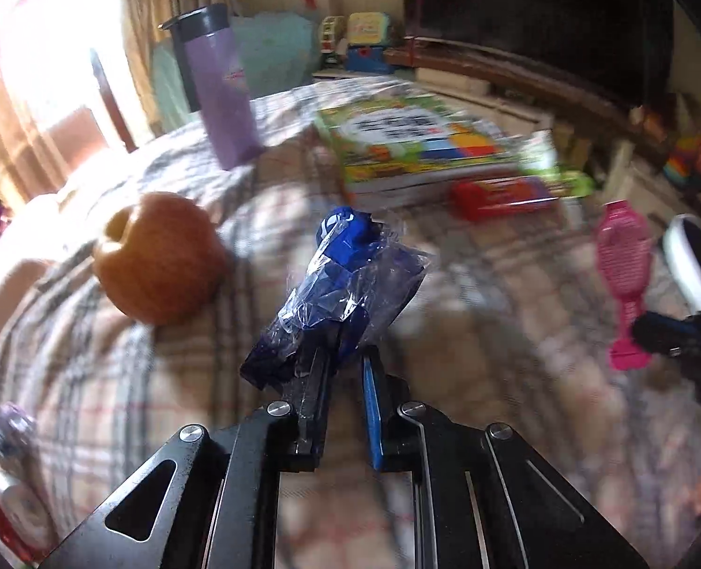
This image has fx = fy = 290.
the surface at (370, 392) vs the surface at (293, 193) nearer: surface at (370, 392)
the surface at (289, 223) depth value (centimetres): 21.0
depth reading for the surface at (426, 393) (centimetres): 13.3
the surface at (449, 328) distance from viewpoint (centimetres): 15.3
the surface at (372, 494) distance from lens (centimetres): 10.6
